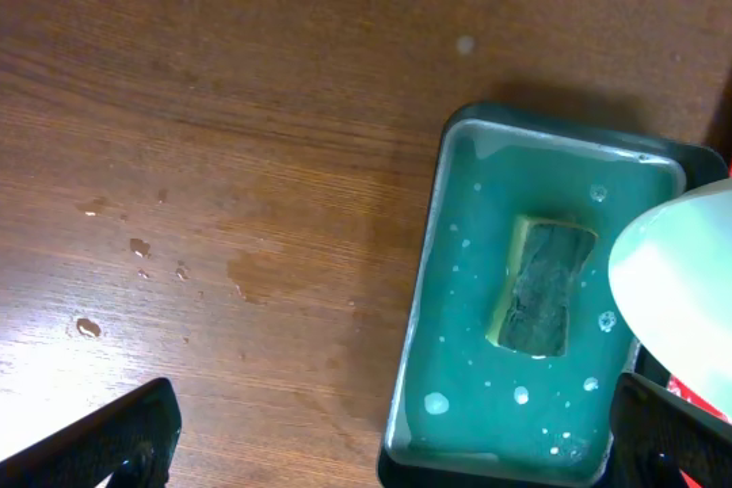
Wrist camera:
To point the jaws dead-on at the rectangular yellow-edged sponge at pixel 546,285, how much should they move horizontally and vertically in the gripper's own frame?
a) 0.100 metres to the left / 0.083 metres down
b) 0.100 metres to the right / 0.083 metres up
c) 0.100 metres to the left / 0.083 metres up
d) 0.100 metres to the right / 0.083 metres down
d
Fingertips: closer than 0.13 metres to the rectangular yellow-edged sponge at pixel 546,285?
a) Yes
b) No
b
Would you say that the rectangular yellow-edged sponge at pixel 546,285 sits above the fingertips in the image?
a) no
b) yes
b
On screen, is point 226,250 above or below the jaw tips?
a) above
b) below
a
